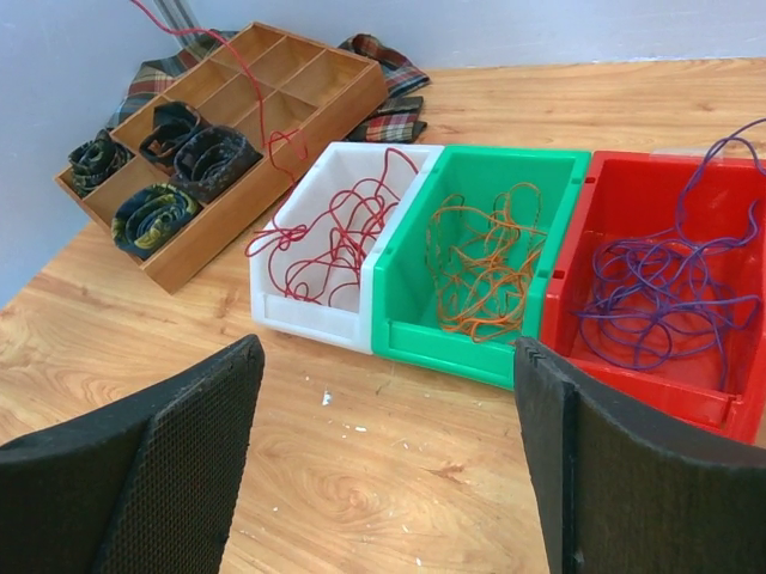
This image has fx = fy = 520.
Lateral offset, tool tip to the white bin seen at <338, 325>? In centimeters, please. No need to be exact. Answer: Around 5 centimeters to the left.
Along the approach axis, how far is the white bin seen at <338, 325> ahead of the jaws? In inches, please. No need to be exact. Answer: 6 inches forward.
